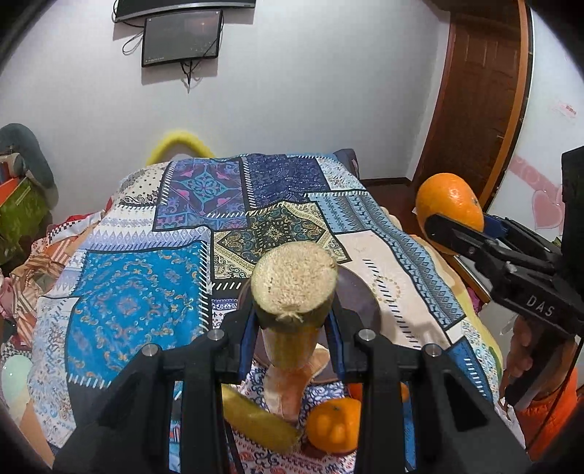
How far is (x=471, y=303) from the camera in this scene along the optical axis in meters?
0.353

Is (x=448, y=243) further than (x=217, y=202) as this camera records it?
No

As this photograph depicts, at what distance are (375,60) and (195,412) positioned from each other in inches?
71.37

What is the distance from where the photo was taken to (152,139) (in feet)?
3.206

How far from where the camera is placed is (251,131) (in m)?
1.225

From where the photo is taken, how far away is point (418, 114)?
162.8 cm

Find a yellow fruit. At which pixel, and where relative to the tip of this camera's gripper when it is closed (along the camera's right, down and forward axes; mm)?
(257,421), offset (-34, 145, 29)

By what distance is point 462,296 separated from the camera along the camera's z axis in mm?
351

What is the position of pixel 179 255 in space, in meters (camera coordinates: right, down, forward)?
(-0.194, 0.034, 0.349)

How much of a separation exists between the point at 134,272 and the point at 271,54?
1.255 metres

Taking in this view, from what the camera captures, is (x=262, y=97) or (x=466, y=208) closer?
(x=466, y=208)

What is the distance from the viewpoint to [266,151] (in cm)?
135.8

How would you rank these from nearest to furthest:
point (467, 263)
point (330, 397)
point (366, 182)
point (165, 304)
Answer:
point (330, 397) → point (165, 304) → point (467, 263) → point (366, 182)

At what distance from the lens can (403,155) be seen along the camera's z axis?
190.8 cm

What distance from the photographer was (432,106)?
5.069 feet

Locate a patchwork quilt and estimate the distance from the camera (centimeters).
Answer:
[145, 298], 26.3 centimeters

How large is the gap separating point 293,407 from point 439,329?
0.261 m

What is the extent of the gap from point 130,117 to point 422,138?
2.344 metres

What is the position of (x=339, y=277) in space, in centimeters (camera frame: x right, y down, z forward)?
(7.1, 6.4, 33.4)
